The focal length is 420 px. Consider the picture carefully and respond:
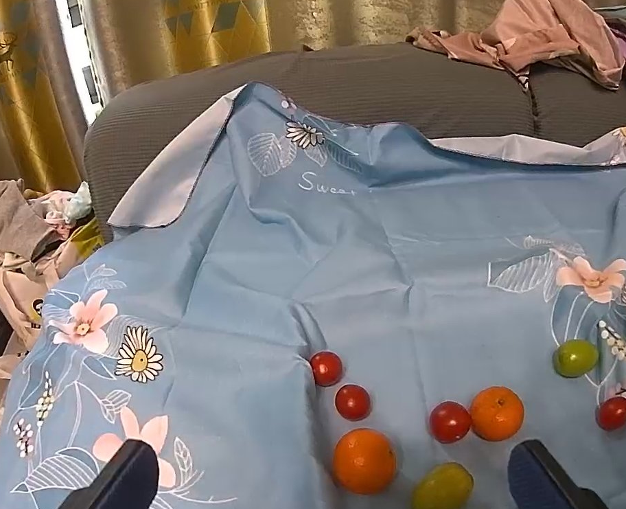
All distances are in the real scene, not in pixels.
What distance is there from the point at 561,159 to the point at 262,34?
0.767 m

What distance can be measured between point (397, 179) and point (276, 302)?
1.099ft

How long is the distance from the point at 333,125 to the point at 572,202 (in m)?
0.368

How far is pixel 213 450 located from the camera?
29.5cm

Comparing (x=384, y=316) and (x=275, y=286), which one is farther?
(x=275, y=286)

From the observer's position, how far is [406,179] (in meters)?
0.635

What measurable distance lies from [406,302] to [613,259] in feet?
0.899

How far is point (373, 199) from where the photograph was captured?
0.605 meters

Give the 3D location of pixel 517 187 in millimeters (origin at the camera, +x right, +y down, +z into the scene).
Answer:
(313, -114, 592)

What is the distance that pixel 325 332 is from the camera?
1.273 feet

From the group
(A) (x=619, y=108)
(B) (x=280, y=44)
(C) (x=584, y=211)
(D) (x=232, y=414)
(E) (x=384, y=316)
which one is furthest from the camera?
(B) (x=280, y=44)

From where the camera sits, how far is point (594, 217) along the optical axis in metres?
0.505

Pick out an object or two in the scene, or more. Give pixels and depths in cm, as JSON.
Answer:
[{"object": "yellow-green fruit", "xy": [442, 492], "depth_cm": 22.3}]

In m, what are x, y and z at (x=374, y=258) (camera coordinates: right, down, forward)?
(0.064, 0.004, 0.436)

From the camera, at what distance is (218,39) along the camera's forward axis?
914 millimetres

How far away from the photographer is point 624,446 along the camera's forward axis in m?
0.235

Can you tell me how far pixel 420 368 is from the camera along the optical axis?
34.6 centimetres

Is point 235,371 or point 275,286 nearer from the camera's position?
point 235,371
